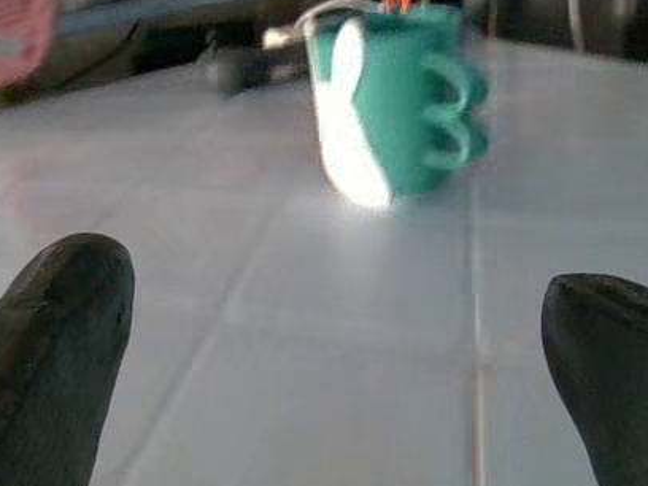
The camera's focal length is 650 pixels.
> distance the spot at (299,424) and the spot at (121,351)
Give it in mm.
Straight line: 131 mm.
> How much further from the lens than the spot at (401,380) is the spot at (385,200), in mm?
It's 121 mm deeper.
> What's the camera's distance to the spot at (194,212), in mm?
Somewhere near 386 mm.
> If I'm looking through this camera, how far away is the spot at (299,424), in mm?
It's roughly 220 mm from the lens.
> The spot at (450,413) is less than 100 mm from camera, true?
No.
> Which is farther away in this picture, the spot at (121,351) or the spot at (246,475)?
Probably the spot at (246,475).
